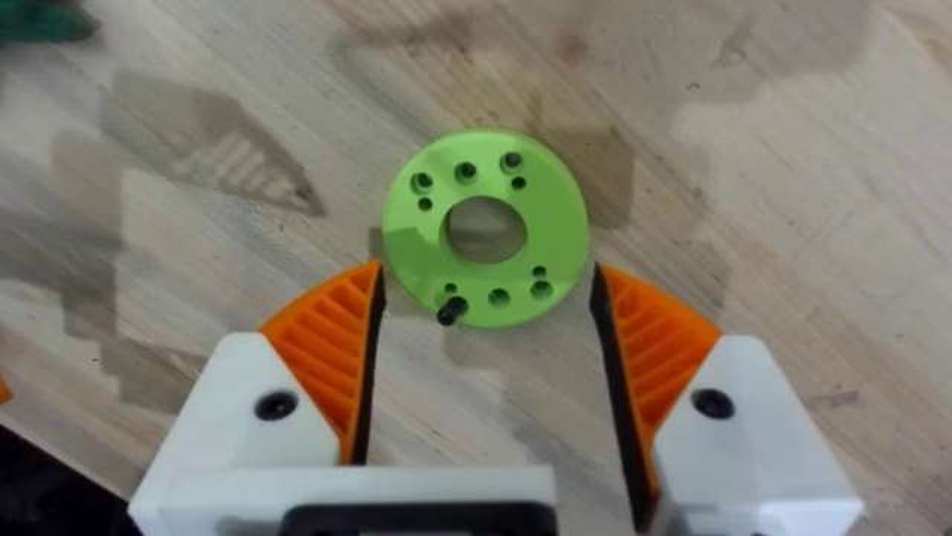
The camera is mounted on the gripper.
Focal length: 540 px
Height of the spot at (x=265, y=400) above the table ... 16 centimetres
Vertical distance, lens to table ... 24 centimetres
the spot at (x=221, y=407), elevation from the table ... 16 centimetres
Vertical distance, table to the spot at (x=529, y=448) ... 0 centimetres
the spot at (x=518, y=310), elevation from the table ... 2 centimetres
